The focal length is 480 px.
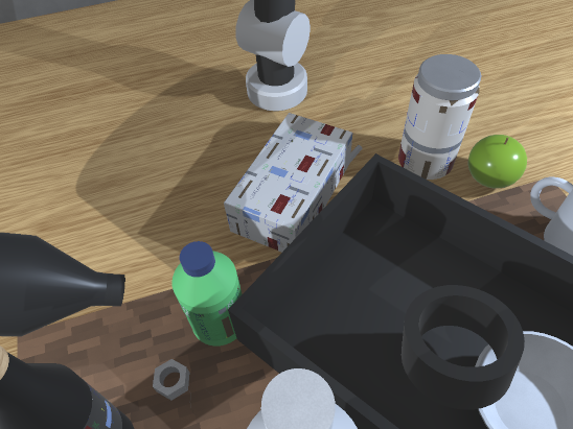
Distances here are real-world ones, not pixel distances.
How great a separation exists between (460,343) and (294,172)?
26.8 cm

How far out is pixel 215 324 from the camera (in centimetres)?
47.8

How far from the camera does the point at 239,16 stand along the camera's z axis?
66.7 centimetres

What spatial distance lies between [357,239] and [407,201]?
0.08m

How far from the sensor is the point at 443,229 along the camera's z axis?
0.57 m

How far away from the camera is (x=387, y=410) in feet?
1.55

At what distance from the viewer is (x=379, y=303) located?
54.1 centimetres

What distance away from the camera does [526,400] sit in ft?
1.54

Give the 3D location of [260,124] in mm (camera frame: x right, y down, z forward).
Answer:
(-39, -136, 730)

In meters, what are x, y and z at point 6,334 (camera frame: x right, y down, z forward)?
(-0.231, 0.099, 0.401)

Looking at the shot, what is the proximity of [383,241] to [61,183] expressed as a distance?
448 millimetres

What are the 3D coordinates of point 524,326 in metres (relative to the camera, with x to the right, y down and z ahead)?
(0.257, 0.121, 0.517)

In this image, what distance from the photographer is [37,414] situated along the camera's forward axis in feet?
1.08

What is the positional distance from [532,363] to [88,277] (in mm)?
439

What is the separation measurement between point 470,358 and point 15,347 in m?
0.49

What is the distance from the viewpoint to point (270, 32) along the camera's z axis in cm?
65.0

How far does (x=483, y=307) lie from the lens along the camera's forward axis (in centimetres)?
45.0

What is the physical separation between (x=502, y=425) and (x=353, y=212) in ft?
0.90
